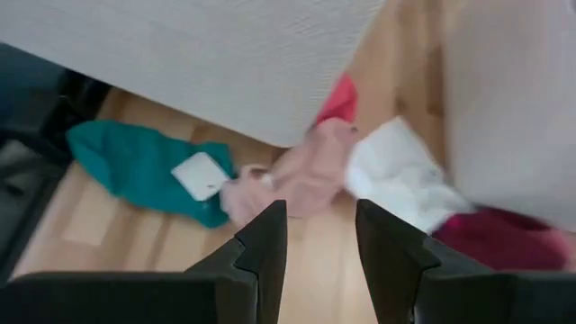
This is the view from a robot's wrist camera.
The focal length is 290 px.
What advance is still needed to bring the fingertips level with the pink garment at pixel (301, 175)? Don't use digits. Answer: Seventeen centimetres
How far in the gripper's pointing direction does the white tag at pixel (201, 175) lie beyond the fingertips? Don't use digits. Answer: Fifteen centimetres
Would lining up on the white tag at pixel (201, 175) mean heading right? True or false? Answer: False
